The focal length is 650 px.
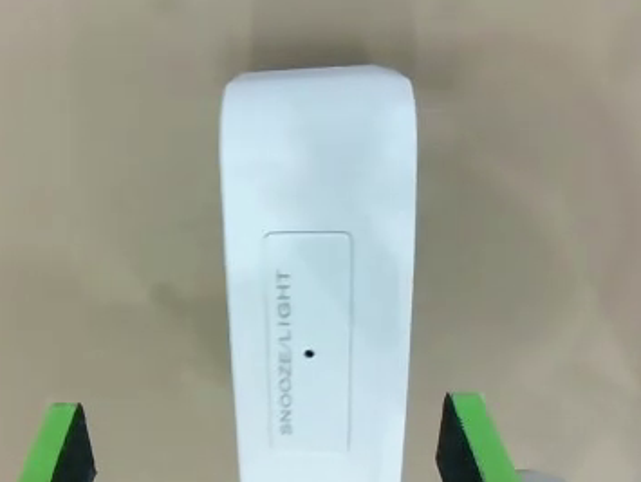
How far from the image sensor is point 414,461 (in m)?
0.27

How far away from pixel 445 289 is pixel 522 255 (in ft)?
0.10

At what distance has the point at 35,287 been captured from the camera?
23.5 centimetres

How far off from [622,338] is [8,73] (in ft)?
0.85

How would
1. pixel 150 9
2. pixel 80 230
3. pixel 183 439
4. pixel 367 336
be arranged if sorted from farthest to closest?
pixel 183 439, pixel 80 230, pixel 150 9, pixel 367 336

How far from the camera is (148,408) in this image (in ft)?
0.83

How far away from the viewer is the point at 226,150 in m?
0.16

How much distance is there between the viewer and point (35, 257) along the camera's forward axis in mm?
231

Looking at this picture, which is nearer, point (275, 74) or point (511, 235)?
point (275, 74)

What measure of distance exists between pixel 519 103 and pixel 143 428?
0.19 metres

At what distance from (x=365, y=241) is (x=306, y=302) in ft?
0.07

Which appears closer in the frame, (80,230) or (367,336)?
(367,336)

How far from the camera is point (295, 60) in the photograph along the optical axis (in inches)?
8.45

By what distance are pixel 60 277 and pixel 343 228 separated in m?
0.13

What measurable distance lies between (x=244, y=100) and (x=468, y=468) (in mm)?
99

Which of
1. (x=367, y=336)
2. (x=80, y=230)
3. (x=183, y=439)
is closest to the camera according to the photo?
(x=367, y=336)

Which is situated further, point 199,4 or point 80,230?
point 80,230

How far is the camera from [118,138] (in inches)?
8.65

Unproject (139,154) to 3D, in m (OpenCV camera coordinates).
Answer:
(-0.062, -0.030, 0.222)

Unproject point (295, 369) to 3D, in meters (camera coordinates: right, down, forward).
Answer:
(-0.006, 0.033, 0.170)

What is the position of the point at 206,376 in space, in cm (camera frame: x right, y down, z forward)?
(-4.3, 5.3, 24.9)

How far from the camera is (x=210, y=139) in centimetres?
22.2

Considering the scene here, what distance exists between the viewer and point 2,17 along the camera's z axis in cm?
20.4
